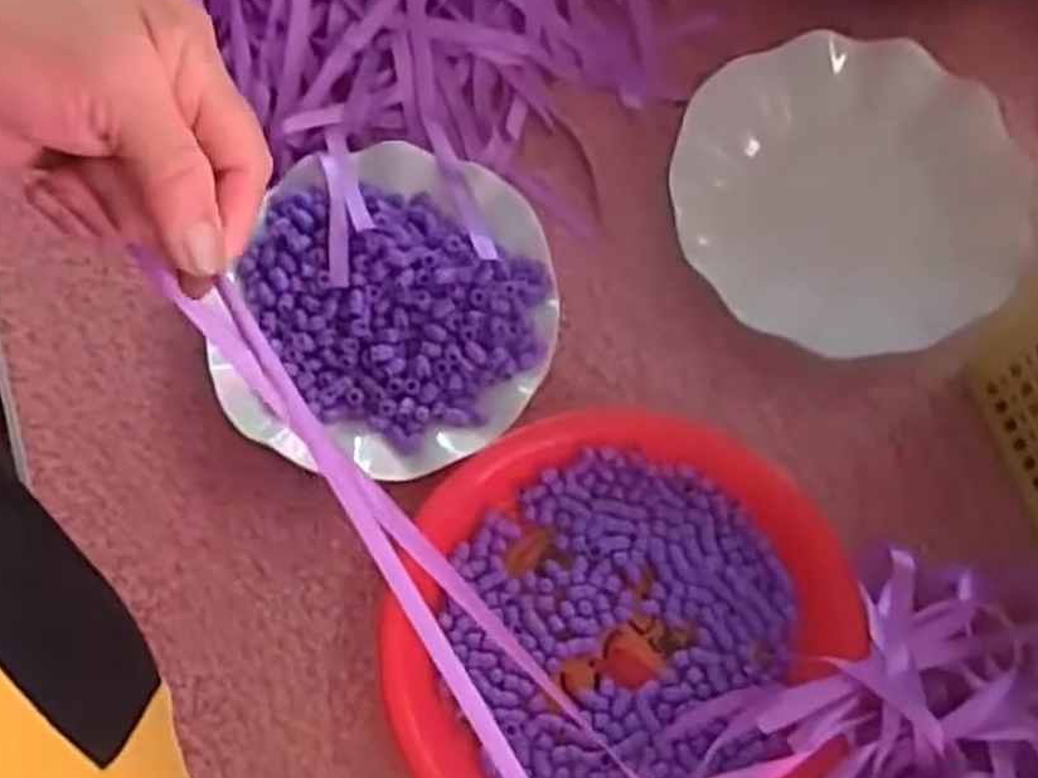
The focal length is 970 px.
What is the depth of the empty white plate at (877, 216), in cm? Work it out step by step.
Endpoints: (668, 196), (1037, 196)
Real span ≈ 20.1 cm
Apparent span = 1037 - 668 = 369 px
Depth = focal length × real span / apparent span = 970 × 20.1 / 369 = 52.8 cm
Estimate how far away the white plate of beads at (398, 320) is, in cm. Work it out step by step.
Endpoints: (206, 351), (553, 351)
Real span ≈ 18.4 cm
Apparent span = 553 - 206 = 347 px
Depth = focal length × real span / apparent span = 970 × 18.4 / 347 = 51.4 cm
